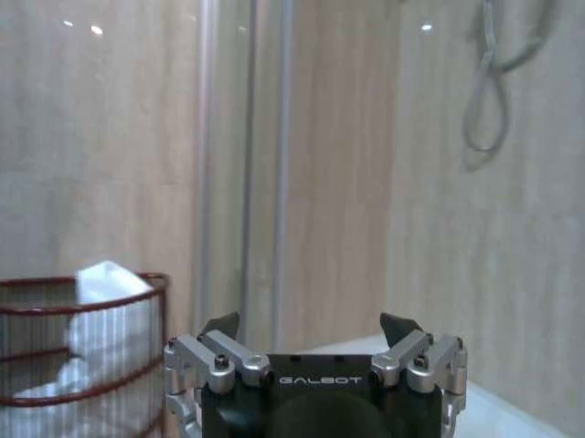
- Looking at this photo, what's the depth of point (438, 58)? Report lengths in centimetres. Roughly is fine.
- 112 centimetres.
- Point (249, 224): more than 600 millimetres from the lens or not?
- yes
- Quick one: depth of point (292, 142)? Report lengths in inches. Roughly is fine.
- Point (292, 142) sits about 41 inches away.
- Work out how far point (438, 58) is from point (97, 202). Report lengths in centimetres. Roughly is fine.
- Looks like 121 centimetres.
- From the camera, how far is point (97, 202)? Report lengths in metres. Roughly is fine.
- It's about 0.80 metres away.
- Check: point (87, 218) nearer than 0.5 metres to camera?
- no
